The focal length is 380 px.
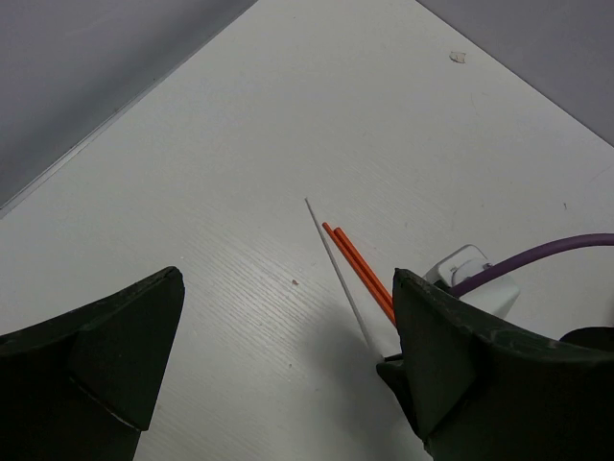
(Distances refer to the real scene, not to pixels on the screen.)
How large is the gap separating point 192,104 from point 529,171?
1.484 feet

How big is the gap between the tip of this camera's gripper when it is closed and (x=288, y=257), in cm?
24.0

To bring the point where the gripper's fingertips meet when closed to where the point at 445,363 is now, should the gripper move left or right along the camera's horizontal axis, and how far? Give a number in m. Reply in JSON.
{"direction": "right", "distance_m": 0.042}

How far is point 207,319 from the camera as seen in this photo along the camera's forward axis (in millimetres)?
350

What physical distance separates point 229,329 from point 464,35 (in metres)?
0.558

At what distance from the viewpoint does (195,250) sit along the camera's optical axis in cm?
36.8

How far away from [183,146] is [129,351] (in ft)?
1.091

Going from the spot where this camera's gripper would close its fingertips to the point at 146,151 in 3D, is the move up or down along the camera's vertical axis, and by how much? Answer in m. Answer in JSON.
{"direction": "up", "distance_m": 0.103}

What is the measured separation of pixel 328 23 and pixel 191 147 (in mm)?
274

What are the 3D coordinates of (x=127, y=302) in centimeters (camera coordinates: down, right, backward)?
(1.9, -4.8, -10.4)

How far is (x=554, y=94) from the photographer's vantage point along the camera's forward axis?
57.4 centimetres

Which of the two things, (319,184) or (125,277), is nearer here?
(125,277)

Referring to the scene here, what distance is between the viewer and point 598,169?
55.4 cm

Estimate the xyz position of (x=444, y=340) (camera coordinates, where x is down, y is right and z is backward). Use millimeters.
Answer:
(27, 36, -94)

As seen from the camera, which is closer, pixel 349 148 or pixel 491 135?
pixel 349 148

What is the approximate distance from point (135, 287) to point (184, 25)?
0.445m

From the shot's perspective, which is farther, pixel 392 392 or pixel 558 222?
pixel 558 222

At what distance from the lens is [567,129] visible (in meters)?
0.566

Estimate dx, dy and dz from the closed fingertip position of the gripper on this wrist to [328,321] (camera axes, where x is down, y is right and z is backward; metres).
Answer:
(0.070, 0.034, -0.228)

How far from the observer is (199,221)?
379mm

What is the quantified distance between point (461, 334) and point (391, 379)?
28.6 centimetres

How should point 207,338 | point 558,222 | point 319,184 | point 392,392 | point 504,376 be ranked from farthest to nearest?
1. point 558,222
2. point 319,184
3. point 392,392
4. point 207,338
5. point 504,376

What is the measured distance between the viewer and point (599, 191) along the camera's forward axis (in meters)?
0.539

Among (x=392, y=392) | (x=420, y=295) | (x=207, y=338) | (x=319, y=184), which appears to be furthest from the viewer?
(x=319, y=184)

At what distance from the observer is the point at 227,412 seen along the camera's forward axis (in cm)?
32.9

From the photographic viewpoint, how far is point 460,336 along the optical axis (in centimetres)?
8.4

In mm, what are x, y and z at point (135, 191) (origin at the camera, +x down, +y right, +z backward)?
(-42, -163, -374)
